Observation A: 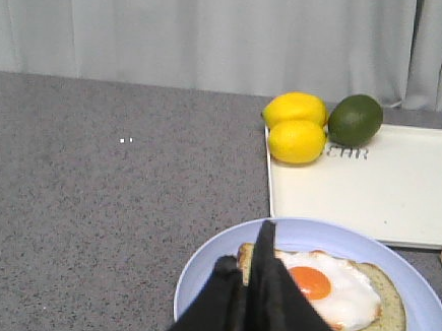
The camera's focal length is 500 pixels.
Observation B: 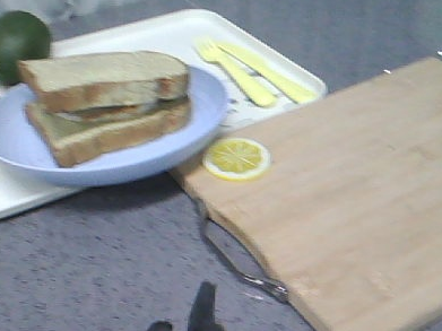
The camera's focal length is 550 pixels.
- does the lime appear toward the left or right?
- left
